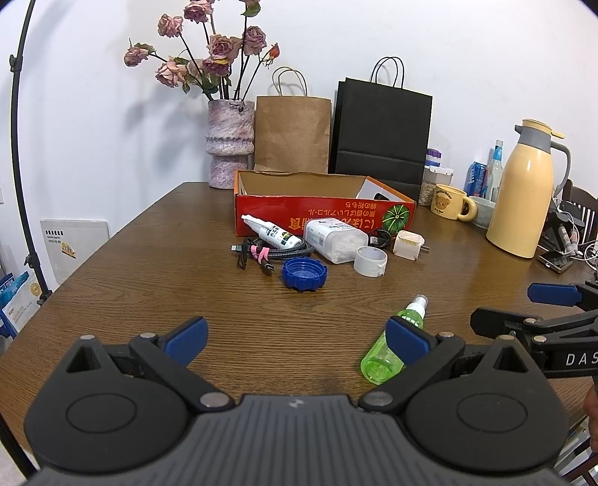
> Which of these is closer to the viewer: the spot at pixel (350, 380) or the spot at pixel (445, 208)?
The spot at pixel (350, 380).
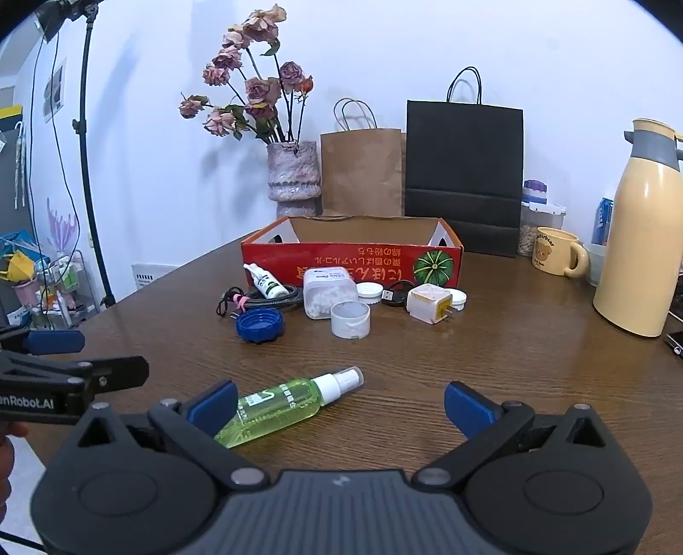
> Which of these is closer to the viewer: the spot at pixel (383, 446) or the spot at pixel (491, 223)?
The spot at pixel (383, 446).
